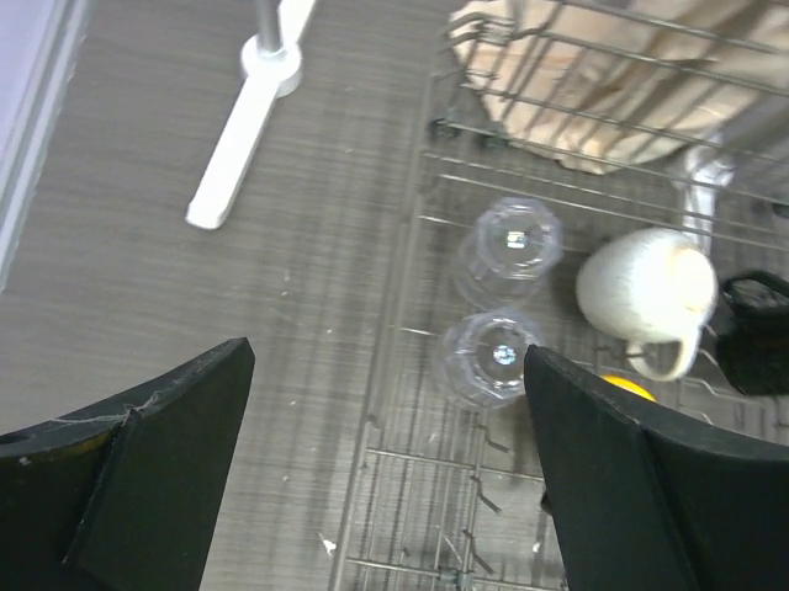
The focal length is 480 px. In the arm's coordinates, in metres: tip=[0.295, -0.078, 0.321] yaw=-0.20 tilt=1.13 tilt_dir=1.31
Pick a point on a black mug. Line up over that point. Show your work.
Black mug: pixel (752, 353)
Spot straight below the gripper: (346, 395)
Error right in the image ≈ 0.350 m
Error up in the image ≈ 0.034 m
Image right, in the arm's axes = (cos(yaw), sin(yaw)) = (cos(-0.20), sin(-0.20)) = (0.980, -0.199)
Image up, in the arm's axes = (-sin(yaw), cos(yaw)) = (0.199, 0.980)
Move = error right × image right + error up × image up = 0.350 × (0.980, -0.199) + 0.034 × (0.199, 0.980) = (0.350, -0.036) m
Target = tip + move = (0.295, -0.078) + (0.350, -0.036) = (0.645, -0.114) m
Distance to move = √(0.350² + (-0.036)²) = 0.352 m
Lined up before moving (within 0.02 m)? 0.352 ≥ 0.02, so no
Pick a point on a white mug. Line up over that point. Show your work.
White mug: pixel (647, 288)
Spot straight below the gripper: (346, 395)
Error right in the image ≈ 0.224 m
Error up in the image ≈ 0.077 m
Image right, in the arm's axes = (cos(yaw), sin(yaw)) = (cos(-0.20), sin(-0.20)) = (0.980, -0.199)
Image up, in the arm's axes = (-sin(yaw), cos(yaw)) = (0.199, 0.980)
Move = error right × image right + error up × image up = 0.224 × (0.980, -0.199) + 0.077 × (0.199, 0.980) = (0.235, 0.031) m
Target = tip + move = (0.295, -0.078) + (0.235, 0.031) = (0.530, -0.047) m
Distance to move = √(0.235² + 0.031²) = 0.237 m
Lined up before moving (within 0.02 m)? 0.237 ≥ 0.02, so no
